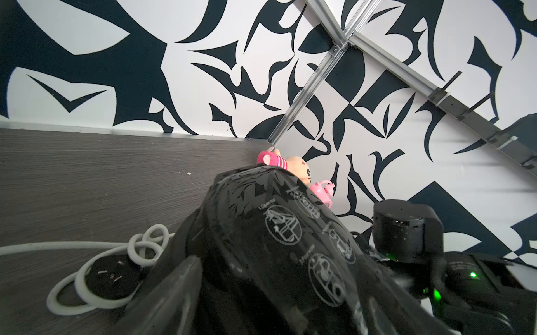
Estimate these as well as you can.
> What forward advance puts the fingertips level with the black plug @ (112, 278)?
Approximately 6.9 cm.
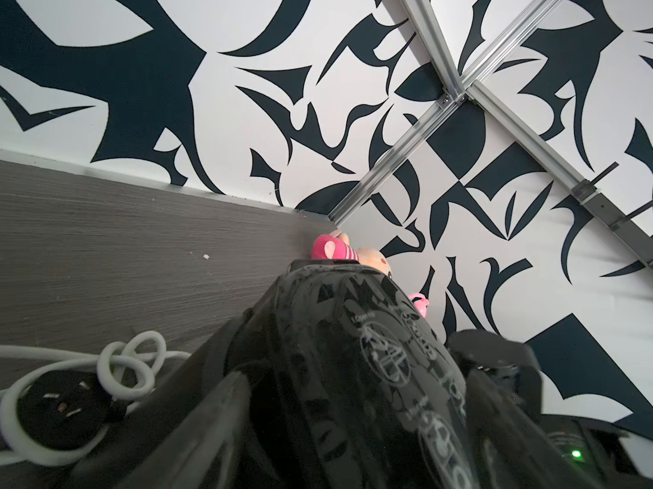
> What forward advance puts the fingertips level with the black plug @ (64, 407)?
Approximately 6.1 cm.
